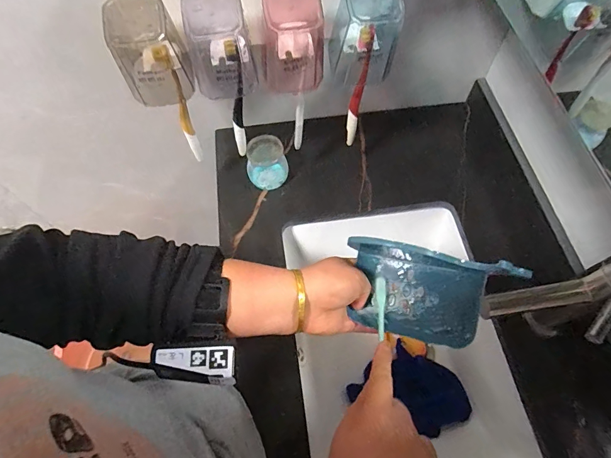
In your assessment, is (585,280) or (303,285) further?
(585,280)

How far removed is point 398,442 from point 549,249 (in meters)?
0.456

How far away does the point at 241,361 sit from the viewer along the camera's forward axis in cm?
50.4

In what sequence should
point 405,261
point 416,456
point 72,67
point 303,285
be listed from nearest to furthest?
point 416,456 < point 303,285 < point 405,261 < point 72,67

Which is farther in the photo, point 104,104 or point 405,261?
point 104,104

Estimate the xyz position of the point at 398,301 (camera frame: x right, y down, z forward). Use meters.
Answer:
(0.096, 0.075, 0.394)

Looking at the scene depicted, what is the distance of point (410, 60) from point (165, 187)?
1.665 feet

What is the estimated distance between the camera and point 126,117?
2.090 feet

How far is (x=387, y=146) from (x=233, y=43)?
1.073 ft

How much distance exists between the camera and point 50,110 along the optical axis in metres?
0.589

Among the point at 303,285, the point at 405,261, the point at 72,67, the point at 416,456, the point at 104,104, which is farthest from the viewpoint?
the point at 104,104

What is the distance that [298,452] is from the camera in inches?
17.48

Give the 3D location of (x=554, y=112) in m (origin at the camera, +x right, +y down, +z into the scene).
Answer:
(0.387, -0.181, 0.593)

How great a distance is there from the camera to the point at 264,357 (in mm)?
507

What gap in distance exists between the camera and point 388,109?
2.200ft

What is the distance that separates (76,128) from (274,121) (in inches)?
12.84

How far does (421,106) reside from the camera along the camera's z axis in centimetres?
67.3

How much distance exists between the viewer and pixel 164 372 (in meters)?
0.314

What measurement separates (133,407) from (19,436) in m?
0.124

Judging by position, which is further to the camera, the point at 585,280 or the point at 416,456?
the point at 585,280

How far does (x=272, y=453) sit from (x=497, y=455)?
30.1 centimetres

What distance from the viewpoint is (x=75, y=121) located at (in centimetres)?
61.6

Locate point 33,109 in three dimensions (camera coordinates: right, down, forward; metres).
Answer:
(-0.414, -0.183, 0.580)
